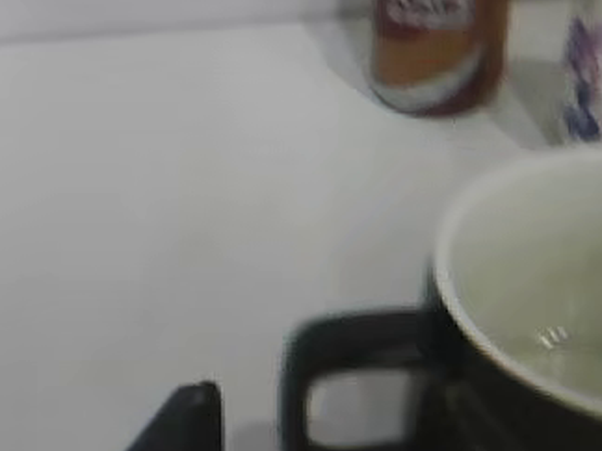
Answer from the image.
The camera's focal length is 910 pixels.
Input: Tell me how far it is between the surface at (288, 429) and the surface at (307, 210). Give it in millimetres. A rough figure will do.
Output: 145
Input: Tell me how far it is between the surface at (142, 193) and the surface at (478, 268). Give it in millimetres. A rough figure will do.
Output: 170
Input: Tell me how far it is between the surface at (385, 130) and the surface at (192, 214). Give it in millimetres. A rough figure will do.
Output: 91
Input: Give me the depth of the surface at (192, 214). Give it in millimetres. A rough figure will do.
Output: 335
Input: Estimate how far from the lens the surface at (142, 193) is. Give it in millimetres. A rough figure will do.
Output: 347
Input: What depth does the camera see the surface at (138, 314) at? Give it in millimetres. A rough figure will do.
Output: 295
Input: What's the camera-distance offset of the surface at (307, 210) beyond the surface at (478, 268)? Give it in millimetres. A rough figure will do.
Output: 123
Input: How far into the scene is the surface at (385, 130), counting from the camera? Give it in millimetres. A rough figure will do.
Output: 373
